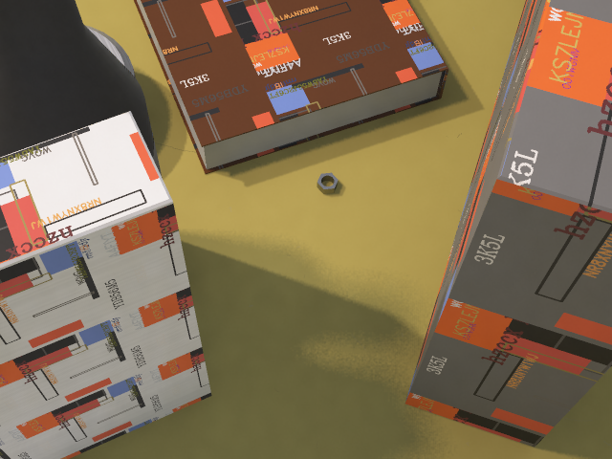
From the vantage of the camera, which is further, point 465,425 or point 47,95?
point 465,425

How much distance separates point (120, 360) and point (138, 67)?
0.221 meters

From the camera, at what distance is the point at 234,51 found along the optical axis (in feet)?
1.584

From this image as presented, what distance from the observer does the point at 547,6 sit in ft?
0.901

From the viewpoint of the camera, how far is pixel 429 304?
17.55 inches

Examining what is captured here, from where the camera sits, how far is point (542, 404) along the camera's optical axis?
0.367 m

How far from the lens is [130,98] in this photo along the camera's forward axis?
317mm

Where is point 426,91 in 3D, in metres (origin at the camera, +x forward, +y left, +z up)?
(0.497, -0.066, 0.076)

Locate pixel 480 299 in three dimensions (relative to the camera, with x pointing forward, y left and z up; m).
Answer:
(0.308, -0.059, -0.024)

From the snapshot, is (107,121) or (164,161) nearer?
(107,121)

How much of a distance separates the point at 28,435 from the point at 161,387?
0.183 feet

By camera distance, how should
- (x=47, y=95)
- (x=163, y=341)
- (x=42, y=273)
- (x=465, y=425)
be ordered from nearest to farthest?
(x=42, y=273)
(x=47, y=95)
(x=163, y=341)
(x=465, y=425)

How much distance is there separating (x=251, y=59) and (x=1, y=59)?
0.710 feet

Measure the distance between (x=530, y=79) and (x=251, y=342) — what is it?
8.58 inches

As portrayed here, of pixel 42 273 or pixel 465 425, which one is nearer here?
pixel 42 273

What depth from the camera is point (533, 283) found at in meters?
0.287

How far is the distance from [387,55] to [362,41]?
1.6 centimetres

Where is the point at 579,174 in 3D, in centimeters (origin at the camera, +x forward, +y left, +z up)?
(24.6, -7.4, 1.5)

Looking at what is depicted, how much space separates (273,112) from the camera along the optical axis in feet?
1.524

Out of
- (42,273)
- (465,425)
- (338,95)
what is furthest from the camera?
(338,95)

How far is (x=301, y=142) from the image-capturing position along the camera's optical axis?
1.599 ft

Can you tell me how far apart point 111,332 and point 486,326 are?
13.2 cm

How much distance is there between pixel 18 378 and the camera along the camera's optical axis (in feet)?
1.028
